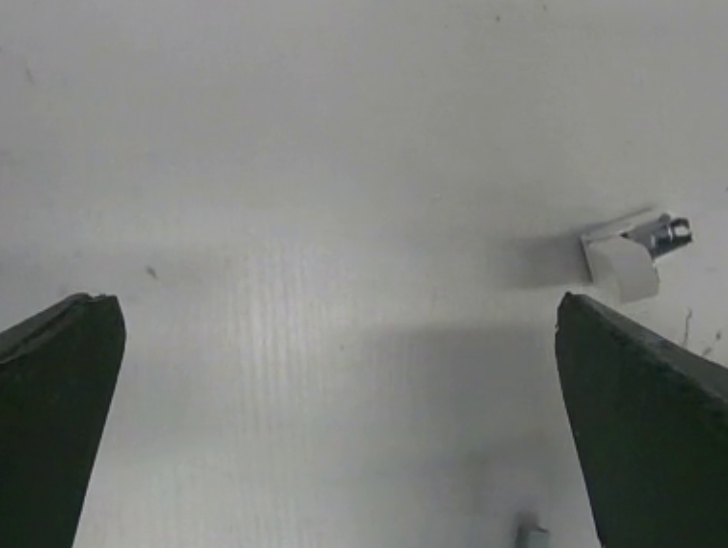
> Find out if the spot at column 258, row 312 is farther than 20 inches from the camera
no
> Given the spot at column 600, row 448 and the spot at column 644, row 58, return the one farther from the camera.
the spot at column 644, row 58
> The spot at column 723, row 356 from the spot at column 373, row 335, distance?
approx. 8.2 inches
> What distance is the spot at column 723, row 356 from the camera at?
approx. 16.6 inches
